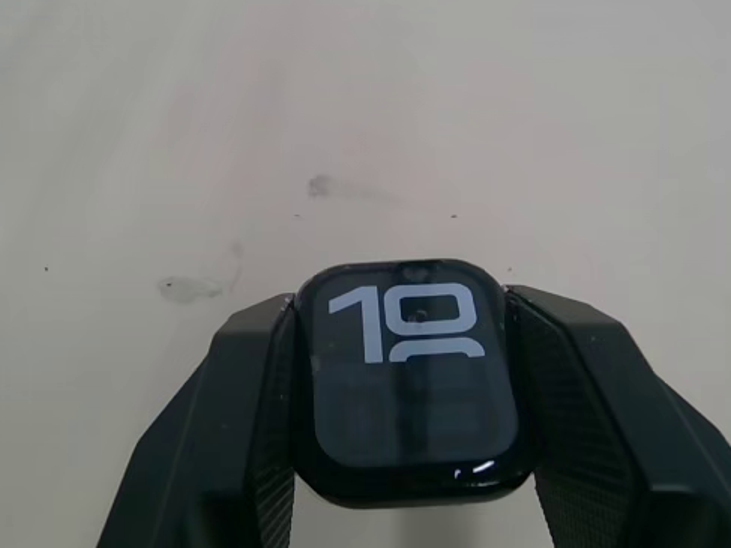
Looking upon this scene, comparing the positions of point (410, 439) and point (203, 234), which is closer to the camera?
point (410, 439)

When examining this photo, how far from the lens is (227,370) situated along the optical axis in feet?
0.233

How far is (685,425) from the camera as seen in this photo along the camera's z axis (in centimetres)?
6.4

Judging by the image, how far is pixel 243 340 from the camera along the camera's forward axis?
76 millimetres

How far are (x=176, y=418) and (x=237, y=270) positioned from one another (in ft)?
0.403

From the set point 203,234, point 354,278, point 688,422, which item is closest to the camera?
point 688,422

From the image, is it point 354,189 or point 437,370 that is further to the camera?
point 354,189

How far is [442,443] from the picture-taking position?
0.078m

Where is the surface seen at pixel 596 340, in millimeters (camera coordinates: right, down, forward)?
(28, 8, 74)

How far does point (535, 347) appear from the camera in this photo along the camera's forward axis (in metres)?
0.084

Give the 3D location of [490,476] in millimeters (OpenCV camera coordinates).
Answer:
(16, 26, 77)

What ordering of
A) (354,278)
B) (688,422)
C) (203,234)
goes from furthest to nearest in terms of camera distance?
(203,234) > (354,278) > (688,422)

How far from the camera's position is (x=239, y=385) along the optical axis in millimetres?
68

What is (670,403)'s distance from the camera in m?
0.066

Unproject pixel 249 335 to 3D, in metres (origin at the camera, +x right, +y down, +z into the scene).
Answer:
(-0.015, 0.008, 0.077)

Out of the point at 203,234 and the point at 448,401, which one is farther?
the point at 203,234

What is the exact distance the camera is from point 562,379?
75 mm

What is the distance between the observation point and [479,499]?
0.258ft

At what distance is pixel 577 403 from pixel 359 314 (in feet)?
0.109

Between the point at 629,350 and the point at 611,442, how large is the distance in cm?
1.4
